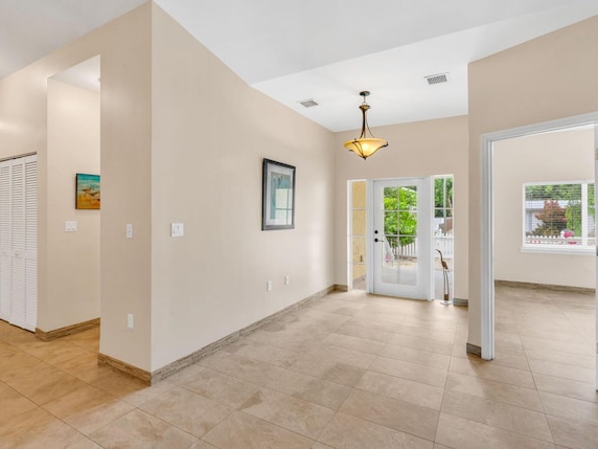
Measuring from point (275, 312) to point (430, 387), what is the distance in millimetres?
2206

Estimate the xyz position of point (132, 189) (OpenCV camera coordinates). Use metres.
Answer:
(-1.39, -0.29, 2.75)

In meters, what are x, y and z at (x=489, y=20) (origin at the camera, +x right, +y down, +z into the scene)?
(1.49, -1.59, 2.49)

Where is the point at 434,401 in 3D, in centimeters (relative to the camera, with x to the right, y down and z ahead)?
(99, 129, 234)

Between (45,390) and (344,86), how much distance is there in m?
4.03

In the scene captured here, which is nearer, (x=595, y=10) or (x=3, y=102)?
(x=595, y=10)

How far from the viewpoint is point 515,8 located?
236 cm

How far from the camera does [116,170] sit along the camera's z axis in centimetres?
286

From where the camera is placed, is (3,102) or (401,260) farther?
(401,260)

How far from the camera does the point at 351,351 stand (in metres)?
3.24

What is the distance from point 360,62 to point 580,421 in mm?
3361

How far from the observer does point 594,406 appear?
224 cm

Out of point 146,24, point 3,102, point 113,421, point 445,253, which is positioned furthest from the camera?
point 445,253

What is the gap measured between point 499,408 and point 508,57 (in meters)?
2.91

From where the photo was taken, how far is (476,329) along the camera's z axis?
310 centimetres

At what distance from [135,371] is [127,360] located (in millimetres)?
134

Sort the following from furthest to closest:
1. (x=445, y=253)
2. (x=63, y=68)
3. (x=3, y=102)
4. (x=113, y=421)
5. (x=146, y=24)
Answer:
(x=445, y=253)
(x=3, y=102)
(x=63, y=68)
(x=146, y=24)
(x=113, y=421)

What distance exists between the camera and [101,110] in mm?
2963

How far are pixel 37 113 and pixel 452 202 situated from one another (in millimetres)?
5562

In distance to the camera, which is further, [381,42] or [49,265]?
[49,265]

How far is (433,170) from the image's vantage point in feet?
16.6

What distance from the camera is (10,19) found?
2878mm

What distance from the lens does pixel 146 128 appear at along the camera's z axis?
8.68 ft
